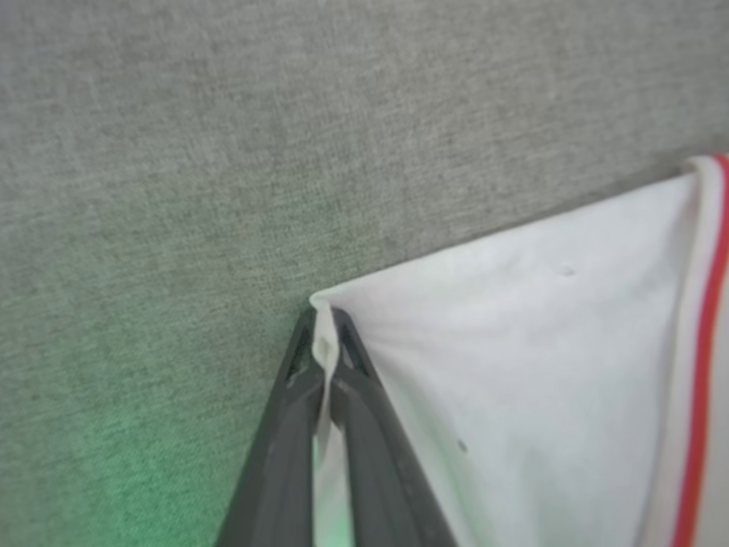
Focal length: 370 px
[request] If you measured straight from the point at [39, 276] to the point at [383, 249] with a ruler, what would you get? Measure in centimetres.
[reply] Approx. 7.8 centimeters
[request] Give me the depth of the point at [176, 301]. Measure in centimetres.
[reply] Approx. 8.1 centimeters
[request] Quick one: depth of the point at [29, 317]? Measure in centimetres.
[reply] Approx. 7.3 centimeters
